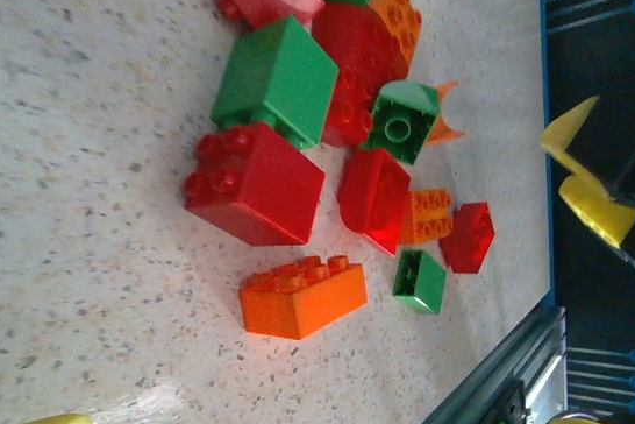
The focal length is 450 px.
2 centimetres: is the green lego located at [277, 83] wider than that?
Yes.
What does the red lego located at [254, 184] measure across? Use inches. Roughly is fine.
About 2 inches.
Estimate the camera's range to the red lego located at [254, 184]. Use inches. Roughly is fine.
About 6 inches.
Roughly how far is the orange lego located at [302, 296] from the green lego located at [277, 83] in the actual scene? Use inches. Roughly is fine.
About 3 inches.
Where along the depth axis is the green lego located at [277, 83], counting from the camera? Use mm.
About 162 millimetres.
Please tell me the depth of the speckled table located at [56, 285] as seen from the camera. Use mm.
About 137 millimetres.
